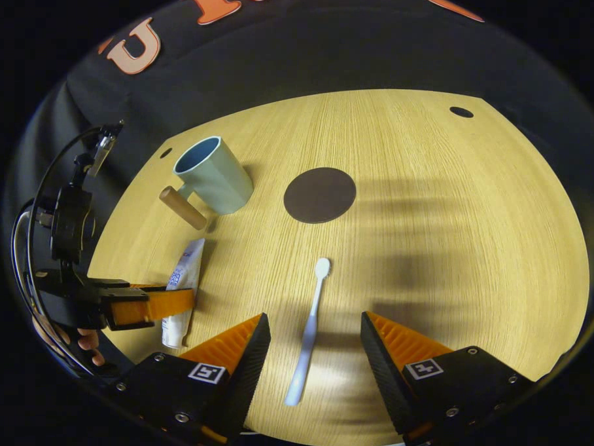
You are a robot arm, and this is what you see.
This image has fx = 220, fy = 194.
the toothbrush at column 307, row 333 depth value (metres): 0.154
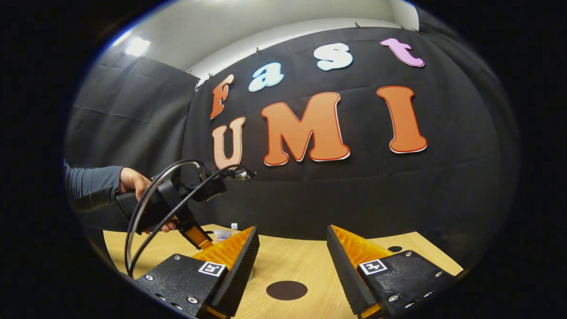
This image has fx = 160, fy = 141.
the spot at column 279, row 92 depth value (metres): 0.662
